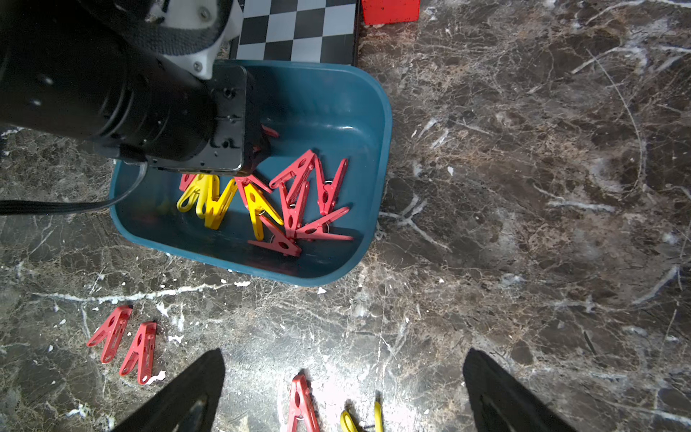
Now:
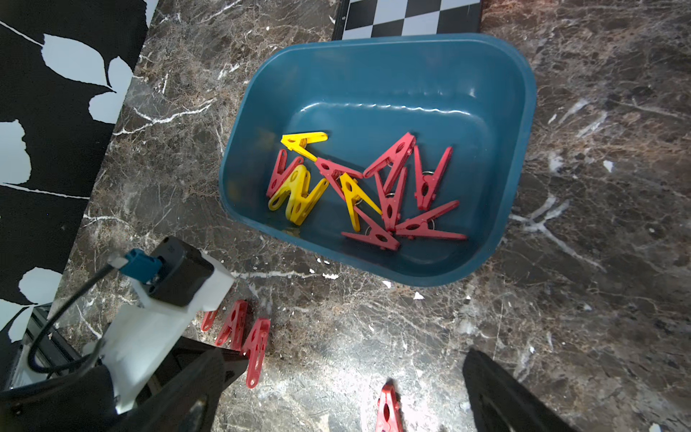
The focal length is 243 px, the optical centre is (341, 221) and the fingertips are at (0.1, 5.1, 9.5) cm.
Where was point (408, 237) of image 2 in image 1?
[307, 239]
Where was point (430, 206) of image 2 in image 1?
[329, 211]
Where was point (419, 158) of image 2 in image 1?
[320, 170]
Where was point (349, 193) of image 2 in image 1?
[252, 204]
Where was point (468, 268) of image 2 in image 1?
[352, 263]
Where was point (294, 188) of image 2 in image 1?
[204, 191]
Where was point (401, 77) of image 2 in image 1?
[296, 97]
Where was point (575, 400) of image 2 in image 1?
[436, 353]
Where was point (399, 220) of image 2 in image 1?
[299, 227]
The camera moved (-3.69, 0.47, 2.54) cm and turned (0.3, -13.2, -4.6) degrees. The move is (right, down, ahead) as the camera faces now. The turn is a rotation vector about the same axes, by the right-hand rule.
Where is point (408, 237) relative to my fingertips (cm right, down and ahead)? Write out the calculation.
In image 1: (307, 239)
Lens distortion: small
With the camera's turn undone = (307, 239) rotated by (-0.3, 13.2, 4.6) degrees = (362, 240)
Disparity in x = 362 - 408 = -46 px
Pixels from centre = 362 - 341 = 21 px
Depth = (focal length * move right - pixels from centre * move ahead) / disparity = (243 * (-3.69) - 21 * 2.54) / (-46) = (-896.67 - 53.34) / (-46) = -950.01 / (-46) = 20.7 cm
Right of the camera ~ 5.7 cm
Down from the camera ~ 1.2 cm
Offset = (right, down, depth) - fingertips = (5.7, 1.2, 20.7) - (0.1, 5.1, 9.5) = (5.6, -3.9, 11.2) cm
Between the fingers? no
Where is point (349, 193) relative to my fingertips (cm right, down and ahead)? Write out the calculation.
In image 1: (252, 204)
Lens distortion: small
With the camera's turn undone = (252, 204) rotated by (-0.3, 13.2, 4.6) degrees = (313, 202)
Disparity in x = 313 - 349 = -36 px
Pixels from centre = 313 - 341 = -28 px
Depth = (focal length * move right - pixels from centre * move ahead) / disparity = (243 * (-3.69) - (-28) * 2.54) / (-36) = (-896.67 - (-71.12)) / (-36) = -825.55 / (-36) = 22.9 cm
Right of the camera ~ 0.7 cm
Down from the camera ~ -2.4 cm
Offset = (right, down, depth) - fingertips = (0.7, -2.4, 22.9) - (0.1, 5.1, 9.5) = (0.6, -7.5, 13.4) cm
Between the fingers? no
